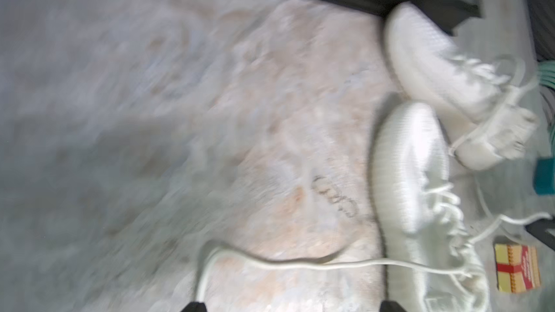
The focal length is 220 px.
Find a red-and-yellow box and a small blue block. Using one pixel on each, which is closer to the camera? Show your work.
Red-and-yellow box: at (517, 258), depth ≈ 33.3 cm
Small blue block: at (546, 164), depth ≈ 44.5 cm
Compare the depths: 33.3 < 44.5
Answer: red-and-yellow box
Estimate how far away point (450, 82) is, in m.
0.25
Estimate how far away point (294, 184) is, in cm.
19.9
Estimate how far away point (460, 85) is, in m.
0.25
